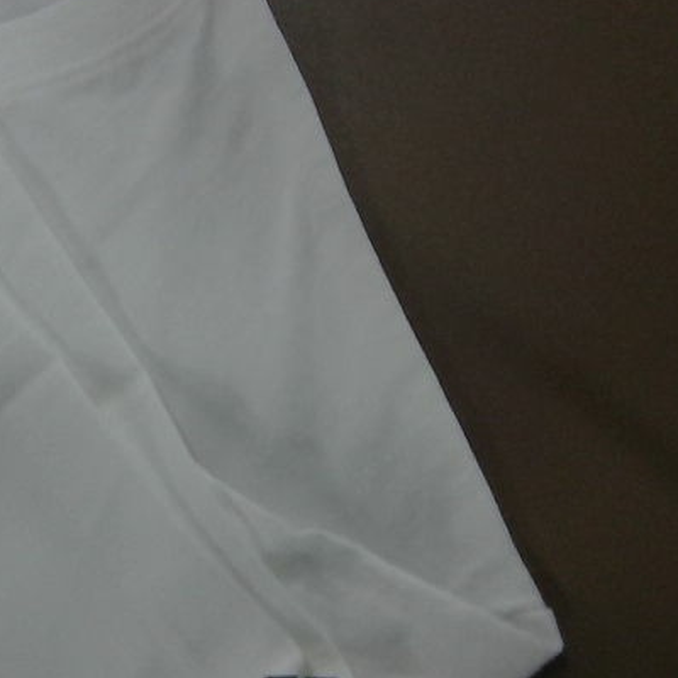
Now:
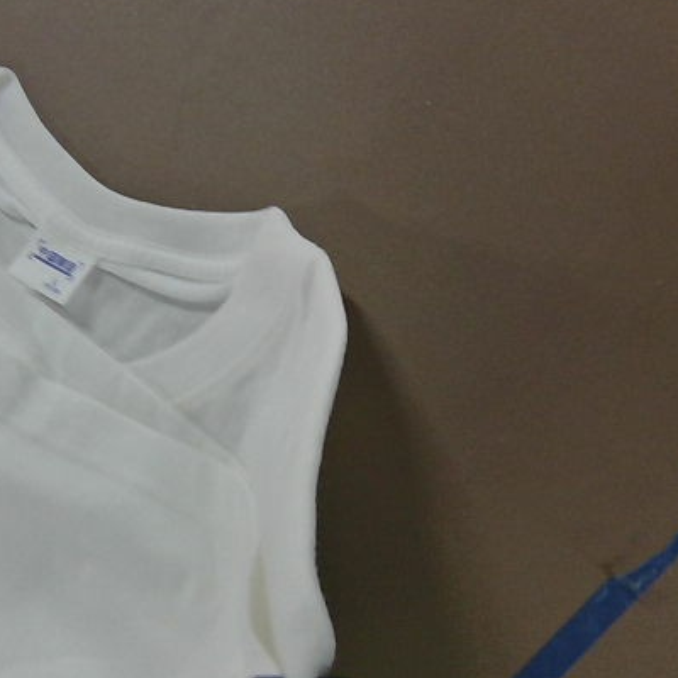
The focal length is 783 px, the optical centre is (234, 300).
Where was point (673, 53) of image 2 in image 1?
out of view
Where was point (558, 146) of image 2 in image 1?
out of view
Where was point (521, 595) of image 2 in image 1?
out of view
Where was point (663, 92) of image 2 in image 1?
out of view
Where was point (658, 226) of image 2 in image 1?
out of view
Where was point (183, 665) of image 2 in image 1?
out of view
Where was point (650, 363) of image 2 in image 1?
out of view
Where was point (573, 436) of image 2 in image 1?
out of view
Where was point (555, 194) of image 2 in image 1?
out of view
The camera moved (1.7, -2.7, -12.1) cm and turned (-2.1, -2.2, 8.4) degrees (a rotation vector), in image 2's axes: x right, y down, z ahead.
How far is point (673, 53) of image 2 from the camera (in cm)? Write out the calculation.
In image 1: out of view, so can't triangulate
Depth by eye ~ 28.5 cm
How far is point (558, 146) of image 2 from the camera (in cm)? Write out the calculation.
In image 1: out of view, so can't triangulate
Depth by eye ~ 29.2 cm
